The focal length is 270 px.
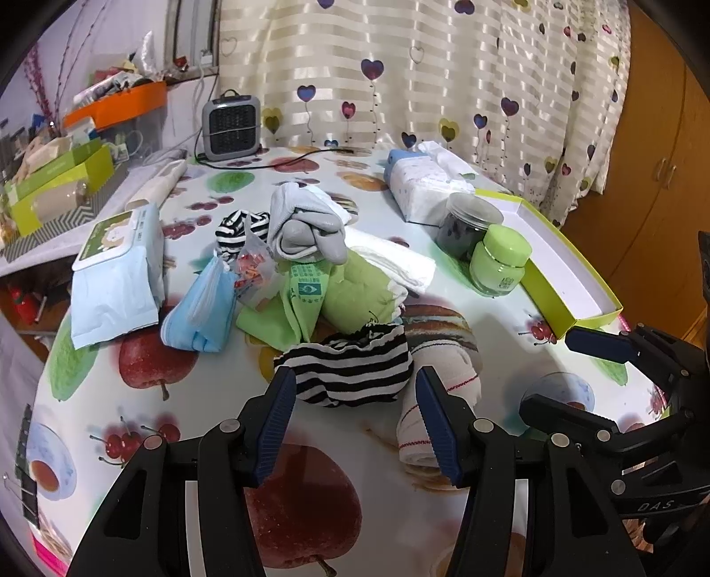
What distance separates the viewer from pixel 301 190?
7.74 inches

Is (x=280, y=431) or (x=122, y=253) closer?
(x=280, y=431)

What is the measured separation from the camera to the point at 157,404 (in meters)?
0.15

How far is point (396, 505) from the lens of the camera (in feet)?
0.42

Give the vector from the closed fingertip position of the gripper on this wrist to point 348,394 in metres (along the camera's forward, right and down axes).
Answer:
(0.015, -0.003, 0.016)

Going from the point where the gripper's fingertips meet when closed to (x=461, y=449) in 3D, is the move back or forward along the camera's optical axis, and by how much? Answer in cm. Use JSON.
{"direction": "back", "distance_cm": 6.2}

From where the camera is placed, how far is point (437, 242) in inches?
12.34

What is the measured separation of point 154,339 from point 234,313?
76 millimetres

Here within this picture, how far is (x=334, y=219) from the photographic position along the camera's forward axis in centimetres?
19.3

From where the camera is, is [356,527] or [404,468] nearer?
[356,527]

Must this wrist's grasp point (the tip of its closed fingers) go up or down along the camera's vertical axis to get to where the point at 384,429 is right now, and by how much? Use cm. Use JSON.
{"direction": "down", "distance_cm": 4.8}

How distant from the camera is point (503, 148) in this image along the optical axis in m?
0.73

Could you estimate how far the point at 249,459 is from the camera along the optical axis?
0.216 ft

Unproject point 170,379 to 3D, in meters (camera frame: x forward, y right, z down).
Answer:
(0.162, -0.135, 0.057)

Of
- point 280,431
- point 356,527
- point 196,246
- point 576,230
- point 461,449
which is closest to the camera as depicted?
point 461,449

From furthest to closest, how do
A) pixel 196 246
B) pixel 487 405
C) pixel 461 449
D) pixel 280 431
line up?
pixel 196 246, pixel 487 405, pixel 280 431, pixel 461 449

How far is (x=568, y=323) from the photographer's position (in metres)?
0.22

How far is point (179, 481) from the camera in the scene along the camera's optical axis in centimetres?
6.0

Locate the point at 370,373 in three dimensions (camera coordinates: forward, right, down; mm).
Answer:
(150, 9, 40)

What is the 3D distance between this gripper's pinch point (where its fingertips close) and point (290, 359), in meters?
0.04

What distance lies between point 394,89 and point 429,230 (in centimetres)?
53.1

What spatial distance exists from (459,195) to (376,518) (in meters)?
0.32

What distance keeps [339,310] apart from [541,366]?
0.637 ft

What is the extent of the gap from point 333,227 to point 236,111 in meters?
0.43

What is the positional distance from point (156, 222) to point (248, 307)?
148 mm

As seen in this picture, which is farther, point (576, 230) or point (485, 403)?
point (576, 230)

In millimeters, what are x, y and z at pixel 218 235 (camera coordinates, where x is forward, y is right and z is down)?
(246, -136, -67)
